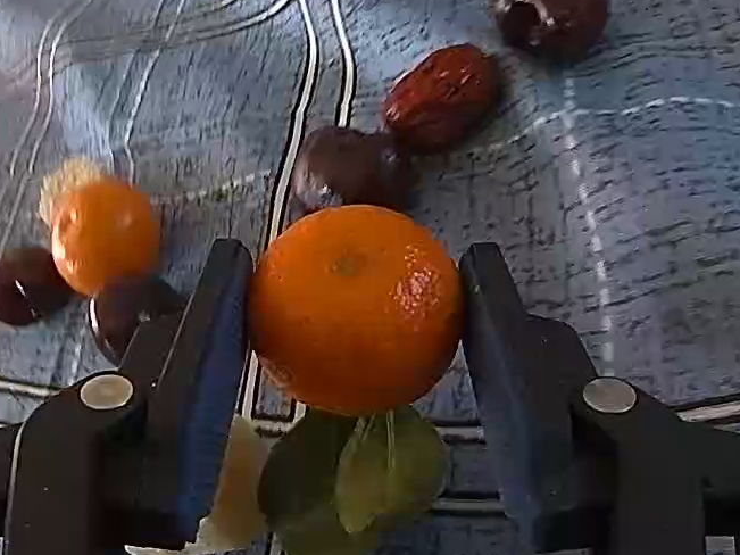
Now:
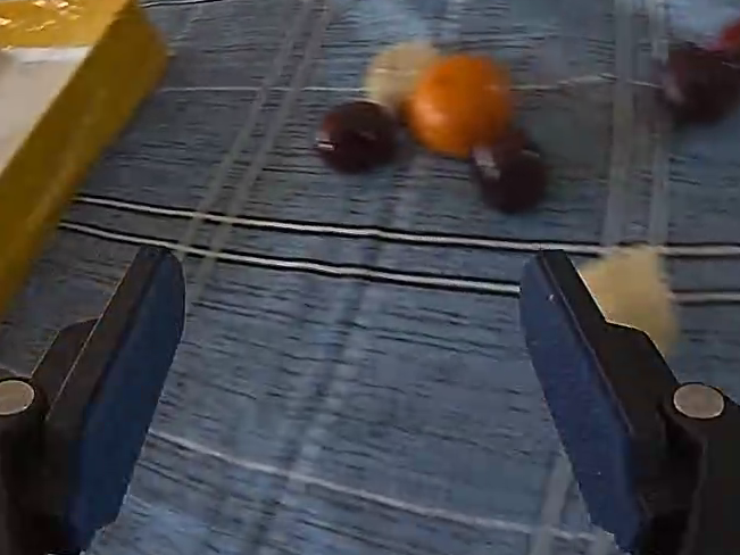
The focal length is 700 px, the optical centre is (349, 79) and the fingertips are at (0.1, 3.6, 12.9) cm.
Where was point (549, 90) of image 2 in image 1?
[210, 198]
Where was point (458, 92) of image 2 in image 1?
[83, 235]
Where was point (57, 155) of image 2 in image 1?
out of view
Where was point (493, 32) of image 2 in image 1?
[164, 126]
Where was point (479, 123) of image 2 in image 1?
[102, 270]
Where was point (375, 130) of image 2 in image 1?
[31, 280]
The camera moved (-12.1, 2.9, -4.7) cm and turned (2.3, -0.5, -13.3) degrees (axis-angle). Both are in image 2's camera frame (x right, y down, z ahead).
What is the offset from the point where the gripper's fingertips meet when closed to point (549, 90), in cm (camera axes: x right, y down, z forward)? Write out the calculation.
Same point in image 1: (210, 198)
Lens distortion: small
With the camera's turn undone = (210, 198) rotated by (-2.3, 0.5, 13.3) degrees = (188, 192)
Parallax in x = 188 - 549 = -361 px
Pixels from centre = 188 - 349 = -161 px
Depth = (focal length × move right - pixels from centre × move ahead) / parallax = (700 × (-12.1) - (-161) × (-4.7)) / (-361) = (-8470 - 756.7) / (-361) = -9226.7 / (-361) = 25.6 cm
Right of the camera ≈ 7.5 cm
Down from the camera ≈ 0.4 cm
From the fingertips = (right, down, depth) - fingertips = (7.5, 0.4, 25.6) - (0.1, 3.6, 12.9) = (7.4, -3.2, 12.7) cm
Would closing now pinch that exact spot? no
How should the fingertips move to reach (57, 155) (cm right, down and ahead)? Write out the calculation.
Same point in image 1: out of view, so can't triangulate
Depth by eye ≈ 28.4 cm
Right of the camera ≈ -12.7 cm
Down from the camera ≈ 3.3 cm
From the fingertips = (right, down, depth) - fingertips = (-12.7, 3.3, 28.4) - (0.1, 3.6, 12.9) = (-12.8, -0.3, 15.5) cm
Would closing now pinch that exact spot? no
